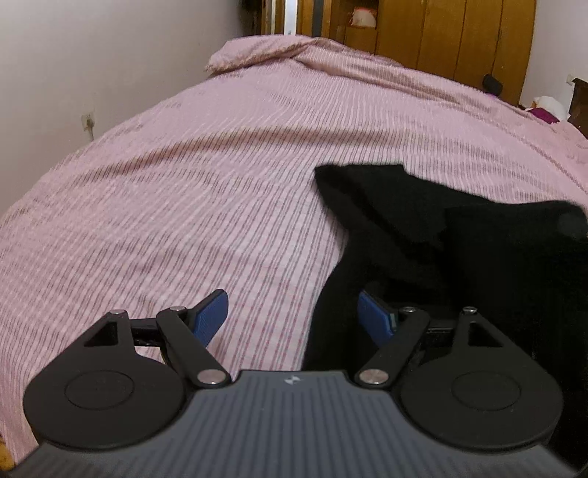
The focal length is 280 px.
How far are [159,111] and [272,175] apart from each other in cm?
39.4

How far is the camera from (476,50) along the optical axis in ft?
5.978

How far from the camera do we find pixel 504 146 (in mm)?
520

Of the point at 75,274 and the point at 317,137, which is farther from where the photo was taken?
the point at 317,137

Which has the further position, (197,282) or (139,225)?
(139,225)

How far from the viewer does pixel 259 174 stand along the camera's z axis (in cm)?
33.8

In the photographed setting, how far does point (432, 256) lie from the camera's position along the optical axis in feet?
0.722

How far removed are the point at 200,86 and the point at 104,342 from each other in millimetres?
807

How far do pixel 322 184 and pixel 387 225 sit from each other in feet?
0.323

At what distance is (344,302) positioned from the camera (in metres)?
0.192

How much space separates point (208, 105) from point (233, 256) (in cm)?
45.3

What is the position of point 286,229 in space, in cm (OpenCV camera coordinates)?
(-0.5, -0.5, 26.3)

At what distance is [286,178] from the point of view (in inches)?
13.10

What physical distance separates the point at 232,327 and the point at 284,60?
3.381 feet

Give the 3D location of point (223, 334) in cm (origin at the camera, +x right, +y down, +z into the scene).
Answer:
(-4.8, 7.1, 18.4)

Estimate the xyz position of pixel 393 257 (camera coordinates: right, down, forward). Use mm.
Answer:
(86, 20, 222)

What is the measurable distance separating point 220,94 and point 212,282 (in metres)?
0.570

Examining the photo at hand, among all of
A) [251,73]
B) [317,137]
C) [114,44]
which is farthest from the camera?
[114,44]

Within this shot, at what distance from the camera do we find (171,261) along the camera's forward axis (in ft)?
0.749

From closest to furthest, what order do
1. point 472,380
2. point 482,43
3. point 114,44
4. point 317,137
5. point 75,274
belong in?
point 472,380 < point 75,274 < point 317,137 < point 114,44 < point 482,43

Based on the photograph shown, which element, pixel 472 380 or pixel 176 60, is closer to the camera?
pixel 472 380

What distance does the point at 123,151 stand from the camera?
36.7 centimetres

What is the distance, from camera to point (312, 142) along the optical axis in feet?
1.310
